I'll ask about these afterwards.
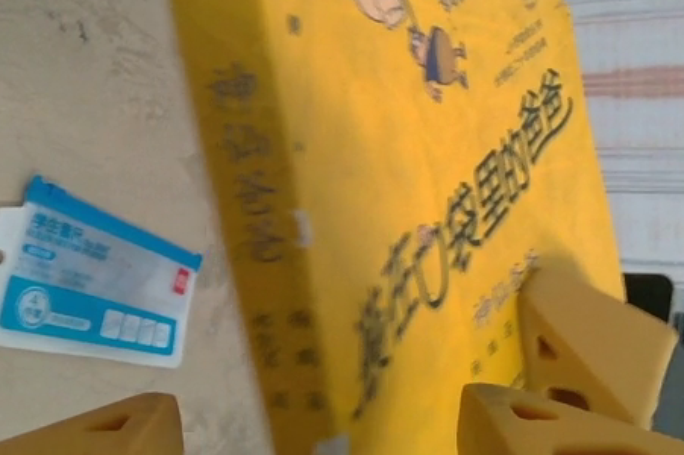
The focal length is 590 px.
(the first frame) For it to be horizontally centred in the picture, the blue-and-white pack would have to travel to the right.
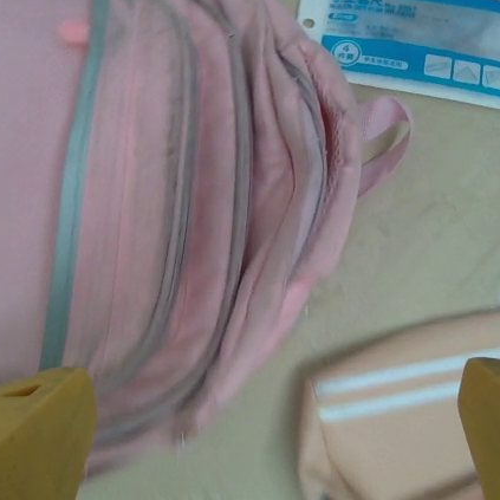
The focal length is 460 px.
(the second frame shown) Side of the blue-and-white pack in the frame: right.
